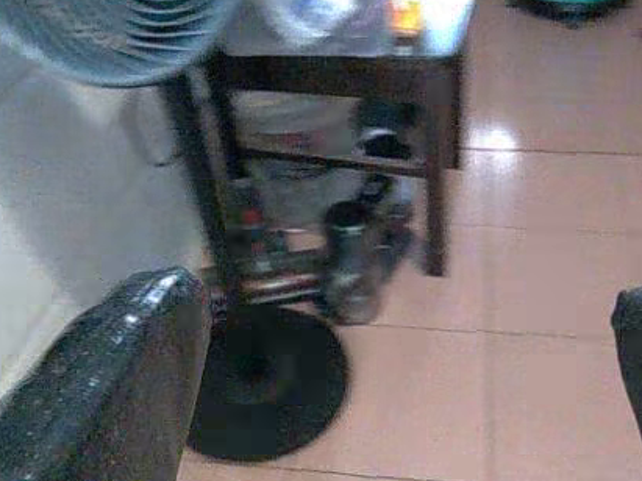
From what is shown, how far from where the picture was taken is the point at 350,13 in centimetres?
82.9

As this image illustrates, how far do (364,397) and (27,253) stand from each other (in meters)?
0.48

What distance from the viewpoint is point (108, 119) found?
885mm

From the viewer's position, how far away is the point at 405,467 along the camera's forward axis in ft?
2.74

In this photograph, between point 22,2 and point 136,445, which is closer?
point 136,445

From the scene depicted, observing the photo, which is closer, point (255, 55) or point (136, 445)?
point (136, 445)

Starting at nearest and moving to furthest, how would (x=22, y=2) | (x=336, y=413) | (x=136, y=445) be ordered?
1. (x=136, y=445)
2. (x=22, y=2)
3. (x=336, y=413)

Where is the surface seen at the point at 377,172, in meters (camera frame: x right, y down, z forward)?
(0.093, -0.110, 1.029)

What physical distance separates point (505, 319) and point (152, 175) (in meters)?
0.59

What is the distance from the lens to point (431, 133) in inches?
36.11

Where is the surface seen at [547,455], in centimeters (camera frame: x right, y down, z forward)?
(30.7, 29.1, 82.0)

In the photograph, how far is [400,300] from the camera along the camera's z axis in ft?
3.43

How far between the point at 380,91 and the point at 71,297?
0.49m

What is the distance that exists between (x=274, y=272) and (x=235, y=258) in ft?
0.81

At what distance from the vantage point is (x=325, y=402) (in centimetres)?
89.9

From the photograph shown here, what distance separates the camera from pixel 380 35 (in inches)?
33.21

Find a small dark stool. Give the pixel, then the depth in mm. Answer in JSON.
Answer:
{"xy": [331, 78], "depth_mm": 893}

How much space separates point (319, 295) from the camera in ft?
3.45
